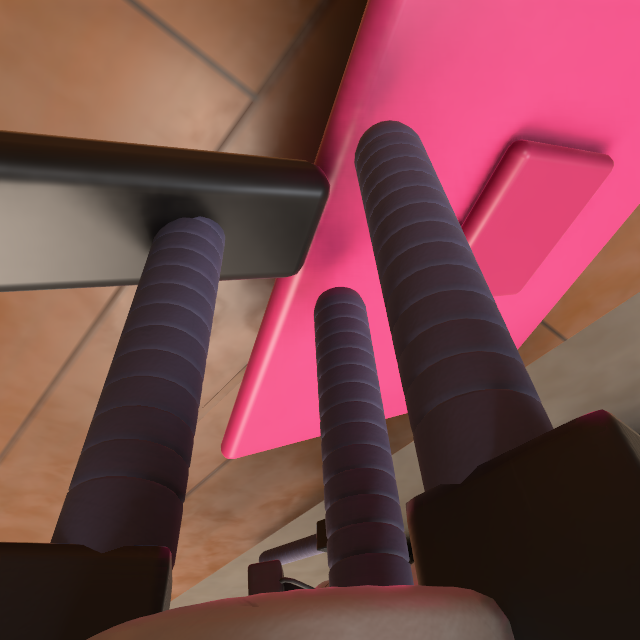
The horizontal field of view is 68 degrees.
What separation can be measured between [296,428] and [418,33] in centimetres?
17.7

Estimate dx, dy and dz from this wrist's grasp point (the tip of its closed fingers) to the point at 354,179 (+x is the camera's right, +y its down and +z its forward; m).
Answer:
(0.014, -0.013, 0.003)

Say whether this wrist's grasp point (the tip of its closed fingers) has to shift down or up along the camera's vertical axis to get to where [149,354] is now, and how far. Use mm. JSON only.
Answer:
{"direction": "down", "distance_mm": 35}

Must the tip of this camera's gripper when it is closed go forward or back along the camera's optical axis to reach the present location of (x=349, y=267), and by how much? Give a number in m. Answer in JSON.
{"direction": "forward", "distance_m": 0.030}

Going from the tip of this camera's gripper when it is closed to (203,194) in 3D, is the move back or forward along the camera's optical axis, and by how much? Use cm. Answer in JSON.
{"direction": "back", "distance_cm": 2.7}

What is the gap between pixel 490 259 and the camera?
0.624ft

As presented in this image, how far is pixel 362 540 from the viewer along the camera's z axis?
9.4cm

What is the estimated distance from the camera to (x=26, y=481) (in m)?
0.356

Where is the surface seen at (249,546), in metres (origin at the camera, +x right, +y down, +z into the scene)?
(-0.073, 0.233, 0.492)

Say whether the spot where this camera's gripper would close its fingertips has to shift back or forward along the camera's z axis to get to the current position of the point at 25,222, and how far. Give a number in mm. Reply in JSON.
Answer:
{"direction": "back", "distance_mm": 41}

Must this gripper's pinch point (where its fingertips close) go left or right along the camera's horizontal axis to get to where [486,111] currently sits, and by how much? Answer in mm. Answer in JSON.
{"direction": "right", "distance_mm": 54}

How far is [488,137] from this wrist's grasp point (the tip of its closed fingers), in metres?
0.067

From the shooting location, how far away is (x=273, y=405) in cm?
21.2

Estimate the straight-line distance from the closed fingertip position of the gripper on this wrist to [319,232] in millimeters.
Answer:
12

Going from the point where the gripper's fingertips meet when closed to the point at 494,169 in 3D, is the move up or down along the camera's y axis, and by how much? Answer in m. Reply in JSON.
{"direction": "up", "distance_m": 0.024}

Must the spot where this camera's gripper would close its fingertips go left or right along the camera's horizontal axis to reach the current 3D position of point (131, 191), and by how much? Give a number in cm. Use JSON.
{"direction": "left", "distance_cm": 3.7}

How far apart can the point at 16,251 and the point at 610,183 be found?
224 mm

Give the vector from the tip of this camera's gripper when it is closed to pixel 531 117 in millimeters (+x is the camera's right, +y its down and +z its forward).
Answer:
(73, -38, 18)

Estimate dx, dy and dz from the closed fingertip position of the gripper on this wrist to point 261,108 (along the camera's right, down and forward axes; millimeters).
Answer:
(-20, -57, 55)

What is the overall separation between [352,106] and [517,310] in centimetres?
17.3
